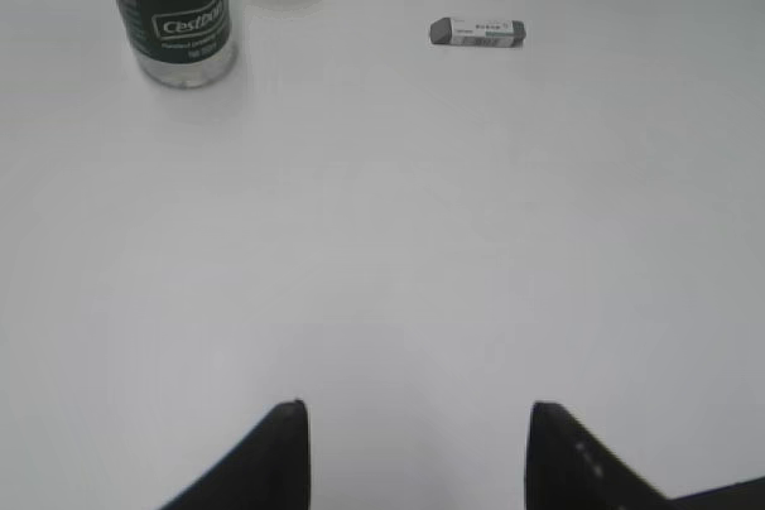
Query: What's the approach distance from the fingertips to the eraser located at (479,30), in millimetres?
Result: 356 millimetres.
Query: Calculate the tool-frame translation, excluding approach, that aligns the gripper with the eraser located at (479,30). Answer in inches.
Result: Right: 1.8 inches / up: 3.1 inches.
